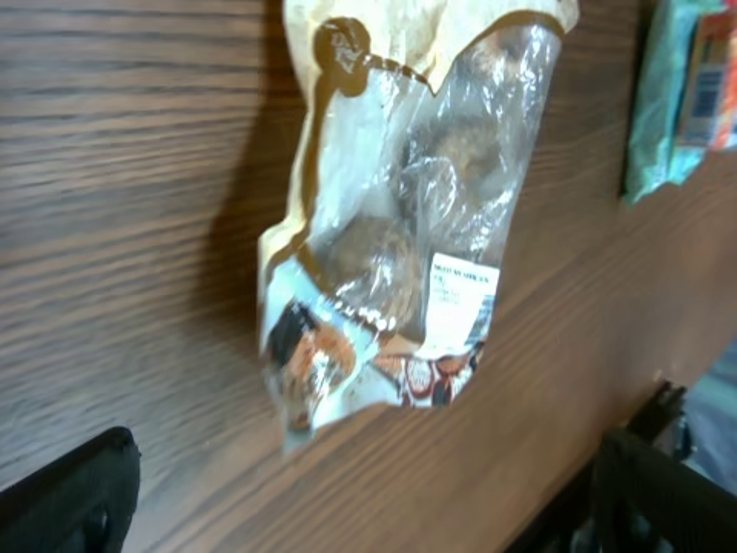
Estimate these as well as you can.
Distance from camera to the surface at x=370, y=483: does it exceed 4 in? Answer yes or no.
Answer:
Yes
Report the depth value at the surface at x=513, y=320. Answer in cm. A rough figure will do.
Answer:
It's about 28 cm away.
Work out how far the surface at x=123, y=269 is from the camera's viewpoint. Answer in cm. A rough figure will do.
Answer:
Roughly 13 cm.
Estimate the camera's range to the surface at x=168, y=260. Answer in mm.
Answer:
The surface at x=168, y=260 sits about 141 mm away.
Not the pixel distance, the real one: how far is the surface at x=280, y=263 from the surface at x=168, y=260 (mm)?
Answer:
roughly 33 mm
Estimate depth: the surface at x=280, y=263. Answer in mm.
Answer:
About 137 mm from the camera.
